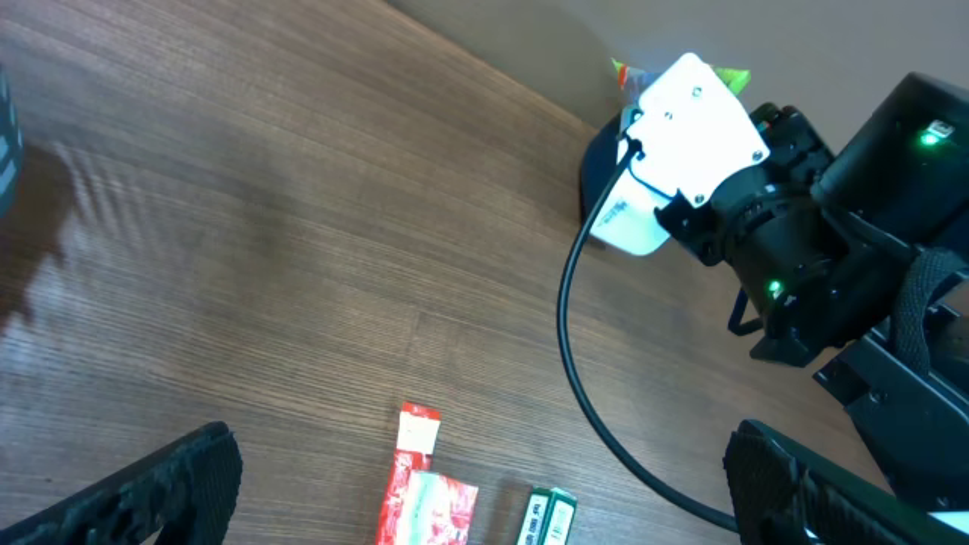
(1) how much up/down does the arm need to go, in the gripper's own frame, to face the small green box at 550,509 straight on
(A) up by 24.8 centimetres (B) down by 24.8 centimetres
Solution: (B)
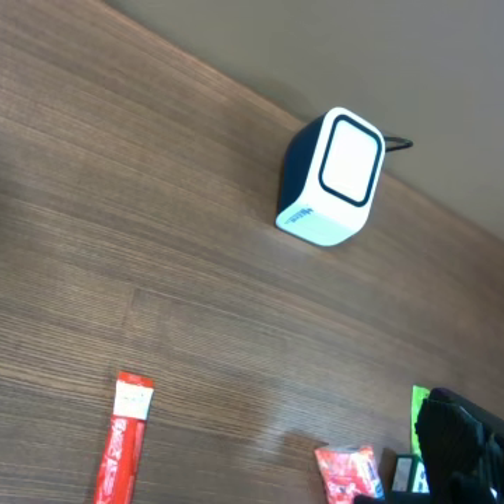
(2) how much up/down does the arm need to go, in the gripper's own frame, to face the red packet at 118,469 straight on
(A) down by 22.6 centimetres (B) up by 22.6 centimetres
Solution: (A)
